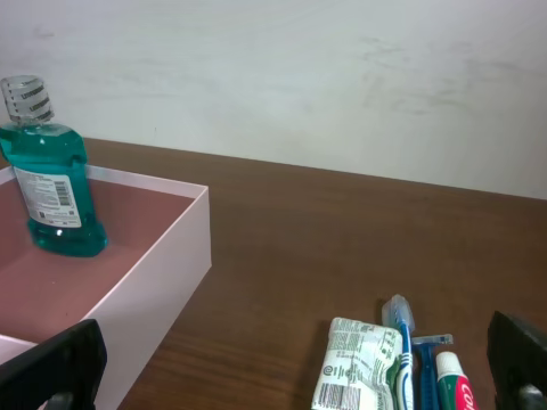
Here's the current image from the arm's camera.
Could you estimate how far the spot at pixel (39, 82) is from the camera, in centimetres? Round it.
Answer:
31
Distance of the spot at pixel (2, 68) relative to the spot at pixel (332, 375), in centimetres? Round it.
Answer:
75
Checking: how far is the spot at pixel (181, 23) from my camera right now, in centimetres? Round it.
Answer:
56
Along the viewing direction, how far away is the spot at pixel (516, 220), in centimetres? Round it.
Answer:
51
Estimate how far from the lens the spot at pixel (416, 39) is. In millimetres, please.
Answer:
510
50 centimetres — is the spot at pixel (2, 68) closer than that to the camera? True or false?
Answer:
false
